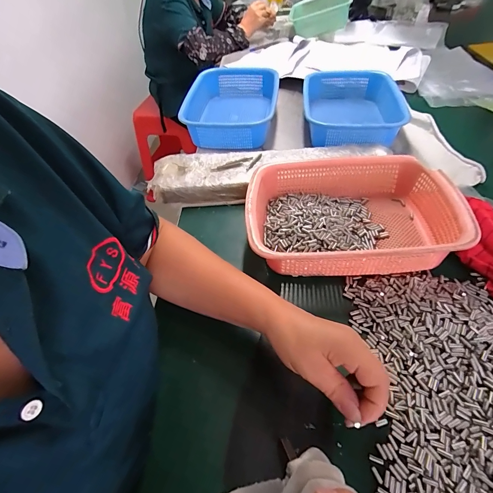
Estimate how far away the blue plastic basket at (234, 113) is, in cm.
73.6
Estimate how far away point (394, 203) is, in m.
0.433
